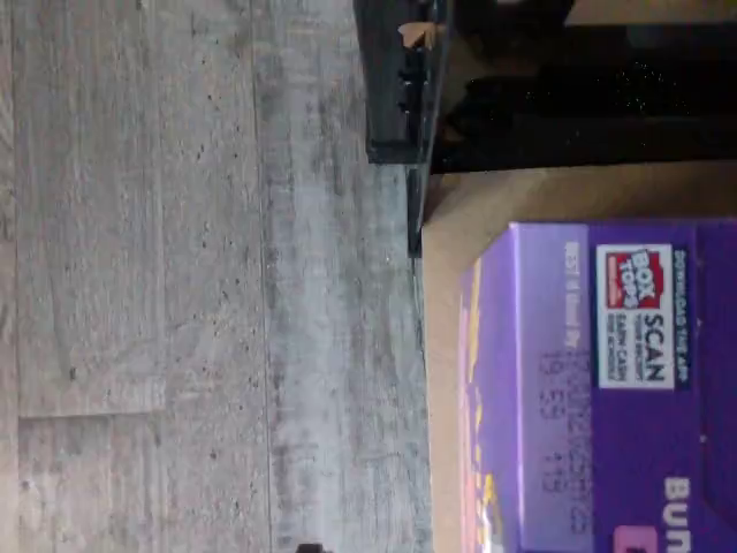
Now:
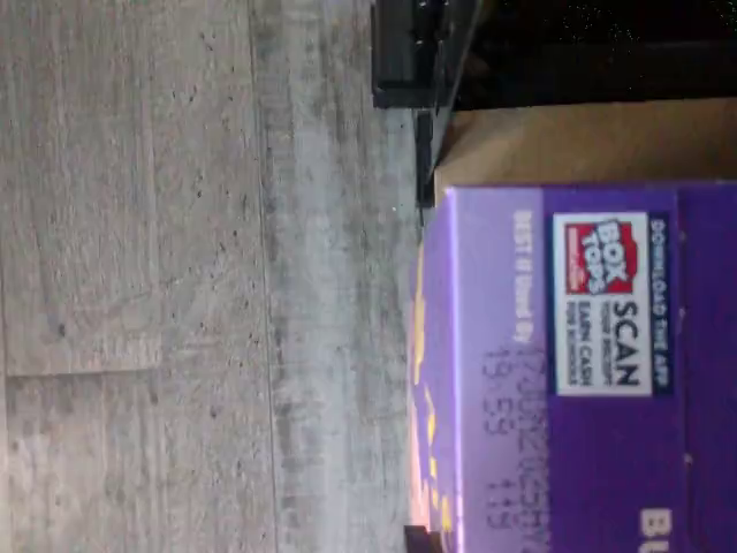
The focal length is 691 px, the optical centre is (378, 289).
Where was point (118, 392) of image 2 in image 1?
[124, 433]
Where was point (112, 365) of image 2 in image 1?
[119, 408]
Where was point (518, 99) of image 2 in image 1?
[498, 162]
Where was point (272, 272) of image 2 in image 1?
[271, 318]
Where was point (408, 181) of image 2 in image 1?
[400, 232]
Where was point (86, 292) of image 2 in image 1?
[97, 337]
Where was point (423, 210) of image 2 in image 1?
[414, 259]
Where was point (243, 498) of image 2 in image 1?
[241, 537]
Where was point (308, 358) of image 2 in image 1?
[304, 402]
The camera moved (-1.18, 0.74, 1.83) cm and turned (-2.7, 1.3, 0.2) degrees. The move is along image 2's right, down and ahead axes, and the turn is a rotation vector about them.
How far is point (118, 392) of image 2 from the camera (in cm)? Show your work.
In image 1: (124, 433)
Lens distortion: small
Corrected for the turn = (124, 433) rotated by (2.7, -1.3, -0.2) degrees = (109, 401)
Disparity in x = 109 - 118 = -9 px, too small to triangulate
Depth ≈ 37.4 cm
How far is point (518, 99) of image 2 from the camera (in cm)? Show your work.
In image 1: (498, 162)
Lens distortion: small
Corrected for the turn = (498, 162) rotated by (2.7, -1.3, -0.2) degrees = (483, 128)
Disparity in x = 483 - 518 = -35 px
Pixels from centre = 483 - 378 = 105 px
Depth = (focal length × move right - pixels from centre × move ahead) / disparity = (691 × (-1.18) - 105 × 1.83) / (-35) = (-815.38 - 192.15) / (-35) = -1007.53 / (-35) = 28.8 cm
